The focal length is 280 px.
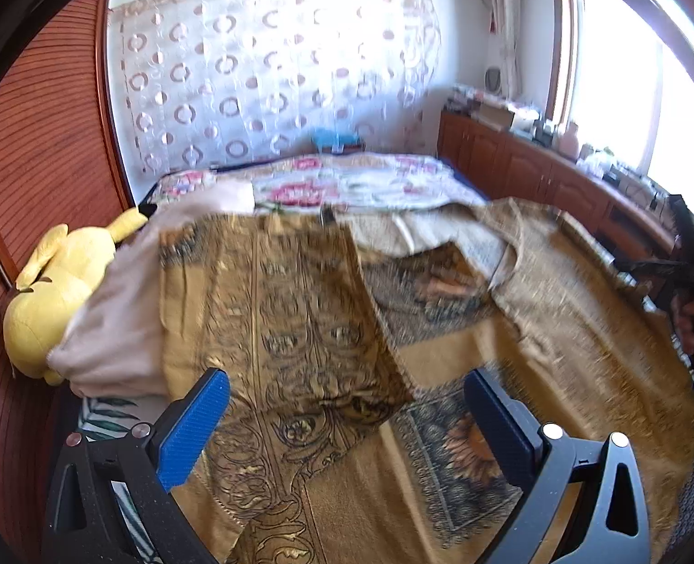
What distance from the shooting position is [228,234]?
232 mm

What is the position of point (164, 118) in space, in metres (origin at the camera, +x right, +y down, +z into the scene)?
(-1.191, -1.091, 1.341)

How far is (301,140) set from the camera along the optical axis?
1754 mm

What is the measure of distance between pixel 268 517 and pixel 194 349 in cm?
10.9

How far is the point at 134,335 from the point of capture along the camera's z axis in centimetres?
15.6

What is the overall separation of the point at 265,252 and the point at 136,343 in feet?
0.435

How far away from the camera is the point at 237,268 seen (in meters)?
0.217

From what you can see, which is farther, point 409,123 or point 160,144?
point 409,123

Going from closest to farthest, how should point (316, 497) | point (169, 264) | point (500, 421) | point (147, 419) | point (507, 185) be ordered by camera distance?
1. point (500, 421)
2. point (316, 497)
3. point (147, 419)
4. point (169, 264)
5. point (507, 185)

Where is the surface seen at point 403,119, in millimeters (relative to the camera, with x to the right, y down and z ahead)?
(410, -1181, 1780)

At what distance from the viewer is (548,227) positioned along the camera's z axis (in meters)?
0.336

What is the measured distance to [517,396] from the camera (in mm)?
155

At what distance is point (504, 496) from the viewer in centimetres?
10.7

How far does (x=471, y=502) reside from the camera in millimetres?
108

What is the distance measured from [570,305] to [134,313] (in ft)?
1.295

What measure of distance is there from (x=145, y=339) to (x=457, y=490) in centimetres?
21.6

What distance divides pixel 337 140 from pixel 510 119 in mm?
1105

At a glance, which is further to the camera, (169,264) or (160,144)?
(160,144)

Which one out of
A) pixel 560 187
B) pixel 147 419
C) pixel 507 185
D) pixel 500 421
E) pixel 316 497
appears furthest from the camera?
pixel 507 185

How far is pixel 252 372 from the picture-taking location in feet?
0.536

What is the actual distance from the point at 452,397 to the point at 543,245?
26.3 cm

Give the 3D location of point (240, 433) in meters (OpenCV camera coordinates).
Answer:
(-0.059, 0.084, 0.134)
